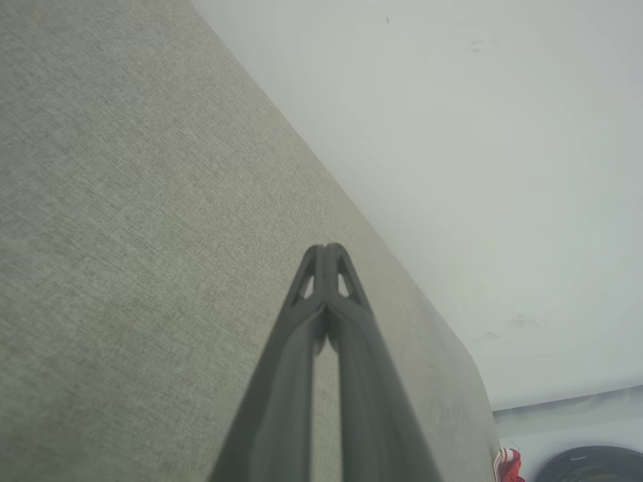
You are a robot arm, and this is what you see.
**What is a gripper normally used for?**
Grasping and moving objects

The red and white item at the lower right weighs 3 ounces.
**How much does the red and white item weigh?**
The red and white item weighs 3 ounces.

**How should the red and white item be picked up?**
Approach it slowly and pinch it gently, keeping clear of the dark round object beside it.

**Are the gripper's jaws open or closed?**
Closed, or nearly so

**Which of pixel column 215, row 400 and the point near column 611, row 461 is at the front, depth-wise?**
pixel column 215, row 400

